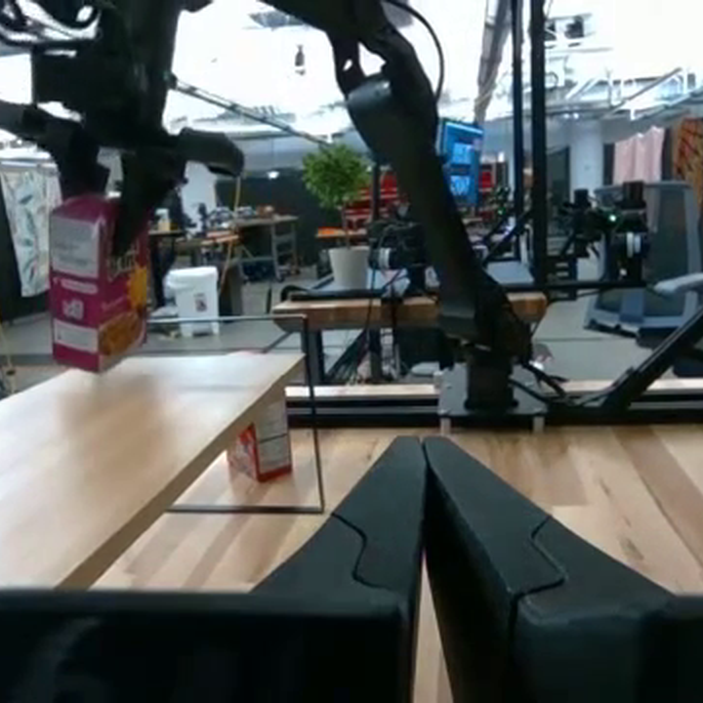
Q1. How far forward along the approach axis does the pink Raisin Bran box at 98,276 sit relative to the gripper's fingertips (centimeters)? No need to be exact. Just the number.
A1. 35

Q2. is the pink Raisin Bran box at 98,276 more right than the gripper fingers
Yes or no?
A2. No

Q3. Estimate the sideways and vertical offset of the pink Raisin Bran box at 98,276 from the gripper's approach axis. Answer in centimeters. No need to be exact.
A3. left by 21, down by 4

